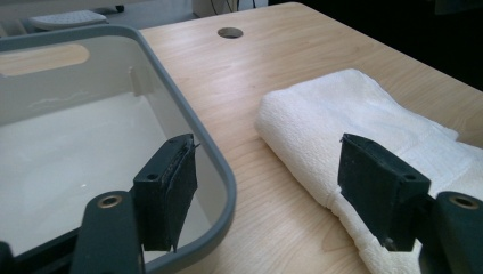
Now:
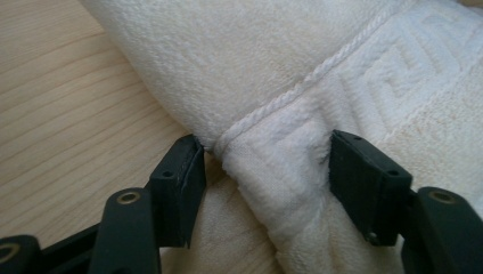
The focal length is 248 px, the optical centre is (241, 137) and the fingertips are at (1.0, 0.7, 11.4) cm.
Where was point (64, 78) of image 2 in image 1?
[241, 163]
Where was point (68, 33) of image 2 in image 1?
[239, 139]
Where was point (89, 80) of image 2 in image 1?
[253, 165]
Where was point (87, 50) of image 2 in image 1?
[249, 149]
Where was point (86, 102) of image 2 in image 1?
[253, 175]
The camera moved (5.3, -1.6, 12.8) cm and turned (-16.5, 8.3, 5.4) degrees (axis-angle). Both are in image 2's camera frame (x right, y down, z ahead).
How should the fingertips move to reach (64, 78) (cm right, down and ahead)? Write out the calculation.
Match in image 1: (241, 163)
Lens distortion: small
Without the rotation = (241, 163) rotated by (16.5, -8.3, -5.4) degrees = (203, 92)
Disparity in x = 203 − 64 = 139 px
Pixels from centre = 203 − 241 = -38 px
Depth = (focal length × move right − pixels from centre × move ahead) / disparity = (248 × 5.3 − (-38) × 12.8) / 139 = (1314.4 − (-486.4)) / 139 = 1800.8 / 139 = 13.0 cm
Right of the camera = (x − centre x) × depth / focal length = (64 − 241) × 13.0 / 248 = -9.3 cm
Down from the camera = (y − centre y) × depth / focal length = (78 − 137) × 13.0 / 248 = -3.1 cm
Offset = (right, down, depth) − fingertips = (-9.3, -3.1, 13.0) − (1.0, 0.7, 11.4) = (-10.3, -3.8, 1.6) cm
Would the fingertips close on that exact spot? no
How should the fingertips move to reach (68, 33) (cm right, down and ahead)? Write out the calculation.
Match in image 1: (239, 139)
Lens distortion: small
Without the rotation = (239, 139) rotated by (16.5, -8.3, -5.4) degrees = (198, 67)
Disparity in x = 198 − 68 = 130 px
Pixels from centre = 198 − 241 = -43 px
Depth = (focal length × move right − pixels from centre × move ahead) / disparity = (248 × 5.3 − (-43) × 12.8) / 130 = (1314.4 − (-550.4)) / 130 = 1864.8 / 130 = 14.3 cm
Right of the camera = (x − centre x) × depth / focal length = (68 − 241) × 14.3 / 248 = -10.0 cm
Down from the camera = (y − centre y) × depth / focal length = (33 − 137) × 14.3 / 248 = -6.0 cm
Offset = (right, down, depth) − fingertips = (-10.0, -6.0, 14.3) − (1.0, 0.7, 11.4) = (-11.0, -6.7, 2.9) cm
Would the fingertips close on that exact spot? no
